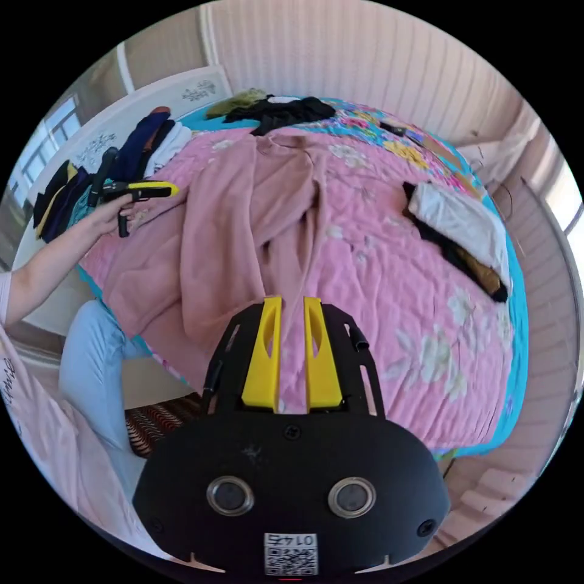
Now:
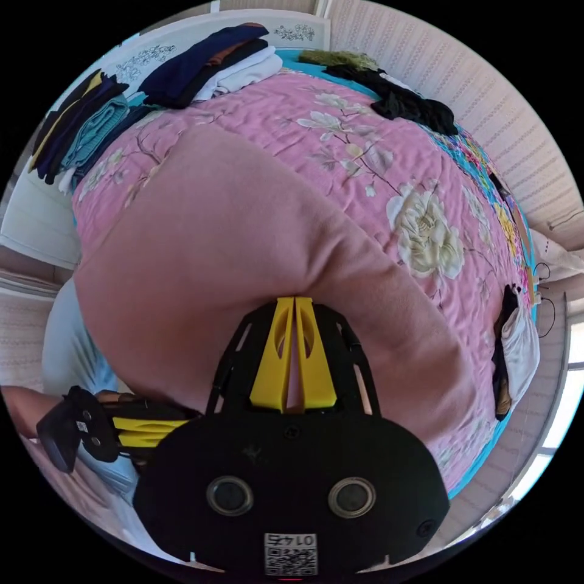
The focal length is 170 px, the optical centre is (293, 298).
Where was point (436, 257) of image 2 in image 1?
hidden
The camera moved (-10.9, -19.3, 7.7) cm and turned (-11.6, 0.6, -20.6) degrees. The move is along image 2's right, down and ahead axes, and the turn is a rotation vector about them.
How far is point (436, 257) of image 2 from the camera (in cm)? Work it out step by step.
In image 1: hidden, so can't triangulate
Depth by eye ≈ 17.7 cm
